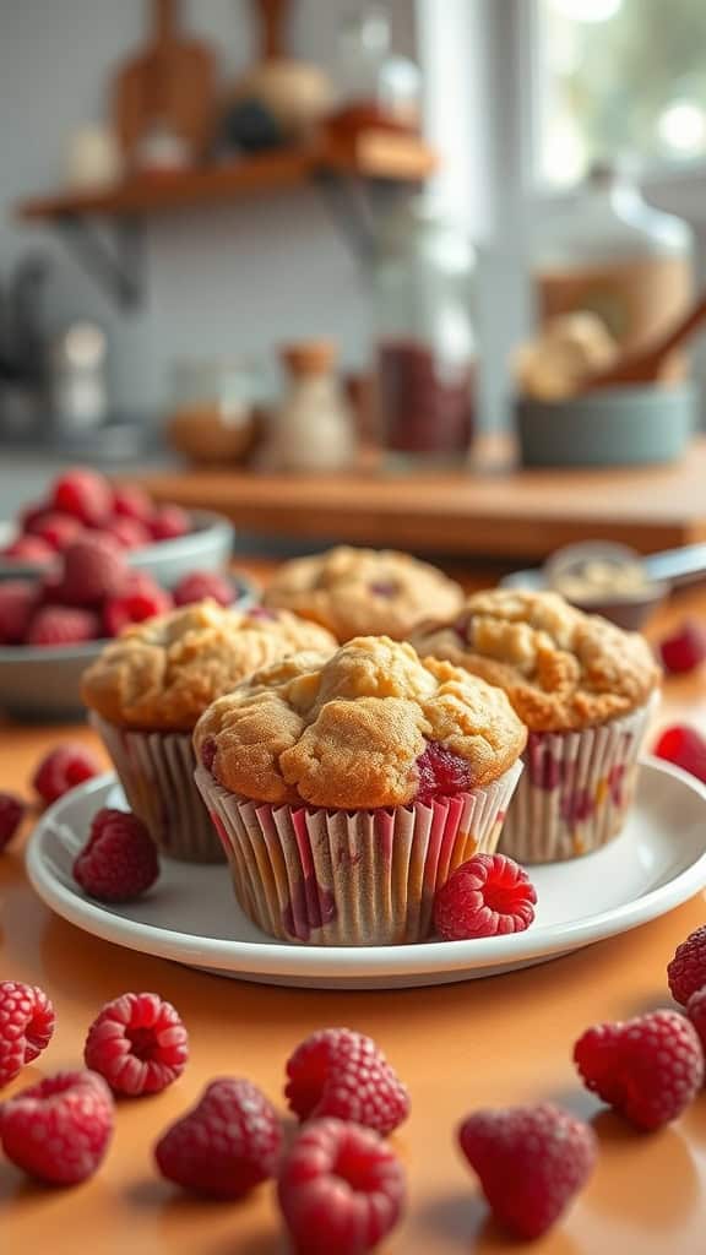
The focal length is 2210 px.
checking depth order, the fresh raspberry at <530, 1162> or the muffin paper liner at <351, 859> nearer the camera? Should be the fresh raspberry.
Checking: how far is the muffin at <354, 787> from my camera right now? 47.5 centimeters from the camera.
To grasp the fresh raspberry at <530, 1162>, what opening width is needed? Close to 2.3 centimeters.
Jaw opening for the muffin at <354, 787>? That'd be about 7.1 centimeters.
